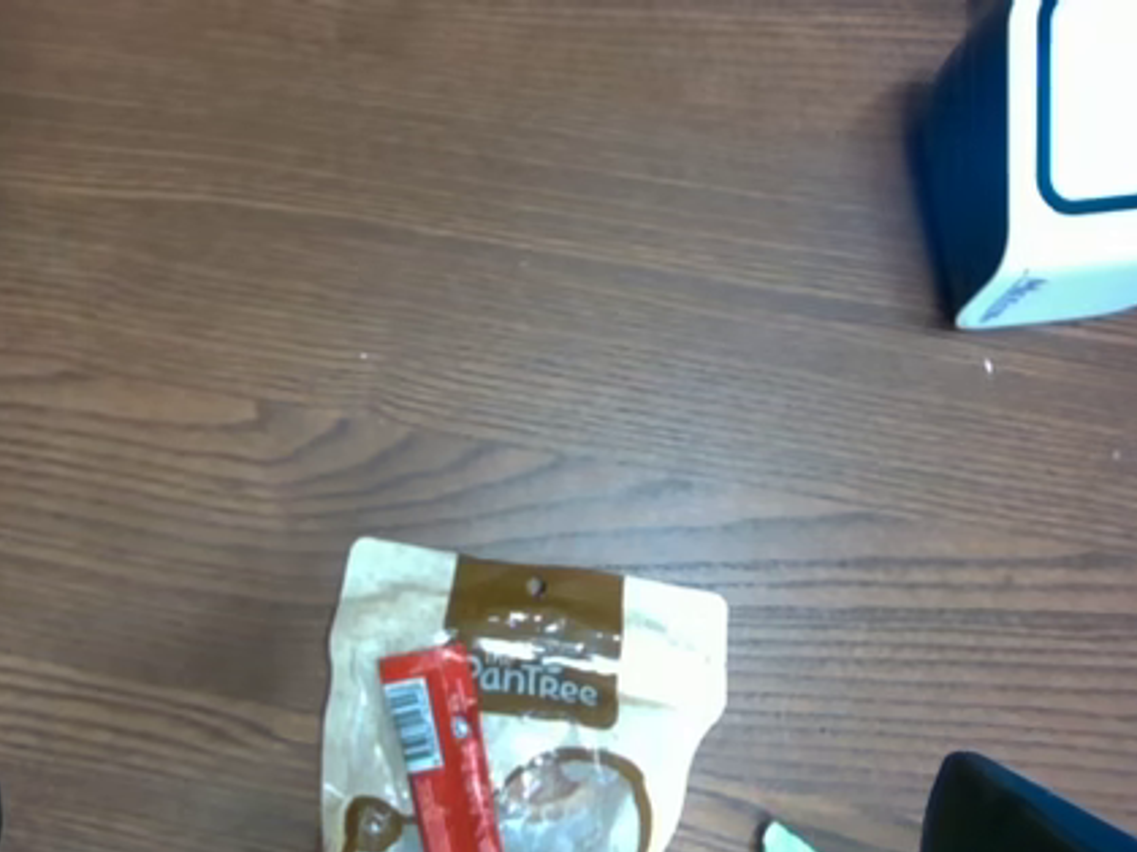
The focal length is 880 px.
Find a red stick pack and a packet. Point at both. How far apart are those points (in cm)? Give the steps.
Red stick pack: at (430, 679), depth ≈ 32.5 cm
Packet: at (598, 647), depth ≈ 34.2 cm
Difference across the image ≈ 6.5 cm
Depth difference = 34.2 − 32.5 = 1.7 cm
Straight-line distance = √(difference across the image² + depth difference²) = √(6.5² + 1.7²) = 6.7 cm
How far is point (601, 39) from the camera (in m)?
0.409
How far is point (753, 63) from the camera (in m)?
0.407
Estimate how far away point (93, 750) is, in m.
0.350
